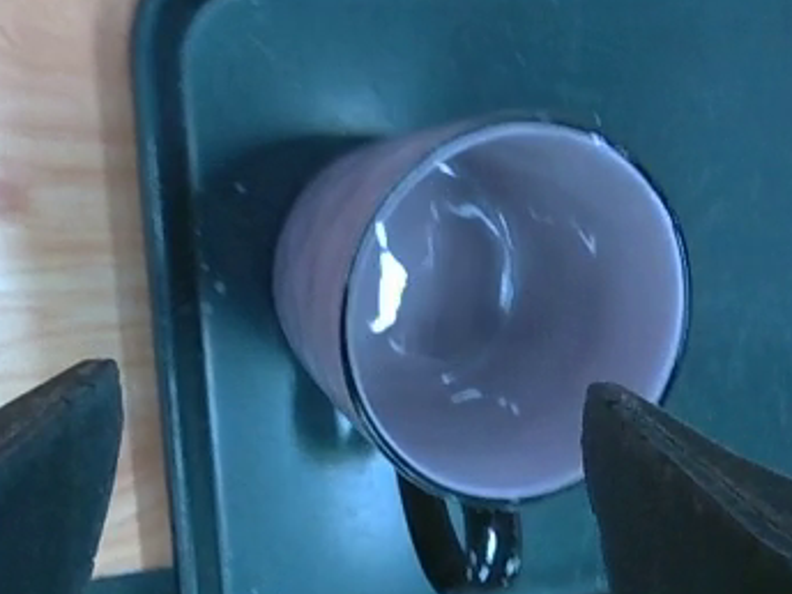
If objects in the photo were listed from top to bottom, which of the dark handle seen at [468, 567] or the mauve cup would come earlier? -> the mauve cup
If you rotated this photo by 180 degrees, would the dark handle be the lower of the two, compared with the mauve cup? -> no
